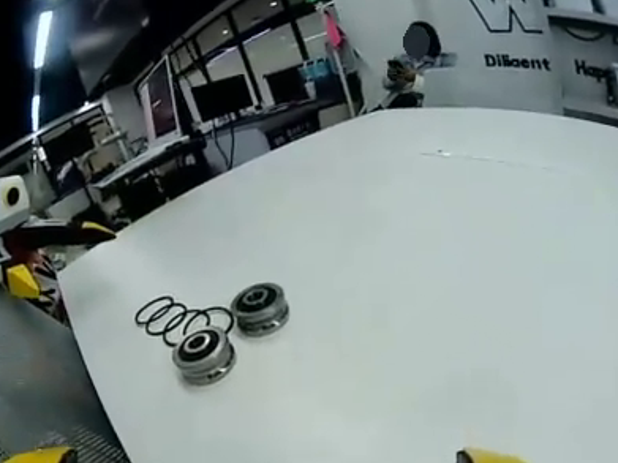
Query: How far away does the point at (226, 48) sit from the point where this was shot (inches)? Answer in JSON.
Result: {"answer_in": 160.6}
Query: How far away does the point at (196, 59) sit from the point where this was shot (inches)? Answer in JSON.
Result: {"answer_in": 176.1}
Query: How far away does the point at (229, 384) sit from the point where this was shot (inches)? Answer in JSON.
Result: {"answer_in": 7.5}
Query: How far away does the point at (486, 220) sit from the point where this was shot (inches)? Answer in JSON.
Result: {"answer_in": 12.1}
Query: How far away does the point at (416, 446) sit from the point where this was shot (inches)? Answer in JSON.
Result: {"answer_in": 5.1}
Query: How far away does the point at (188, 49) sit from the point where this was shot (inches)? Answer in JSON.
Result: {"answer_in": 176.2}
